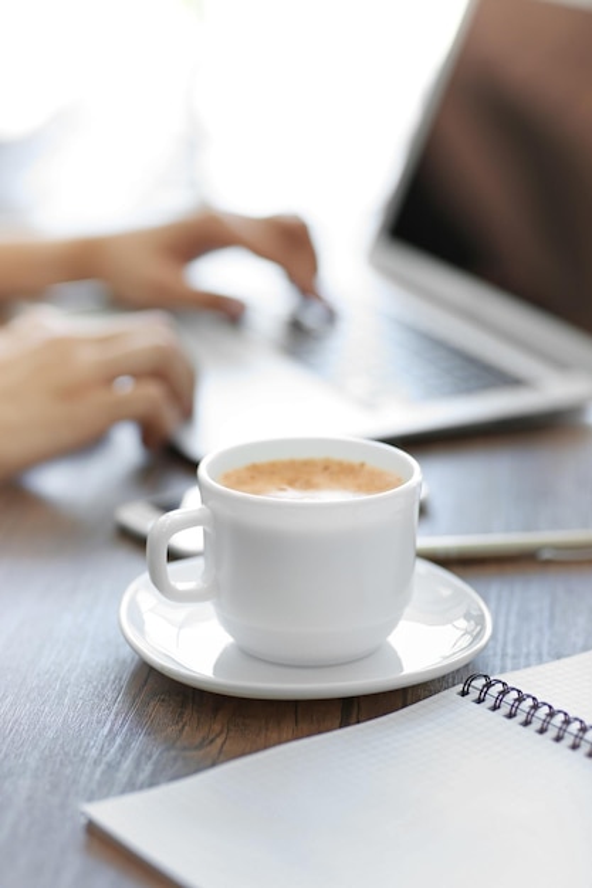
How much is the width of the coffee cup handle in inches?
1.1 in
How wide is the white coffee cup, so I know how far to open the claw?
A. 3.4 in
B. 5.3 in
A
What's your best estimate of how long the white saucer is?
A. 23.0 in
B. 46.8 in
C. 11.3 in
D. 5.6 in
D
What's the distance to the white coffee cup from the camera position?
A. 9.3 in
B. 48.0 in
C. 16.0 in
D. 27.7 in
D
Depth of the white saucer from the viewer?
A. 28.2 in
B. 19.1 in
A
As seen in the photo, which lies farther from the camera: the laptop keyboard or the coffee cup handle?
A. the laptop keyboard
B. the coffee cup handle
A
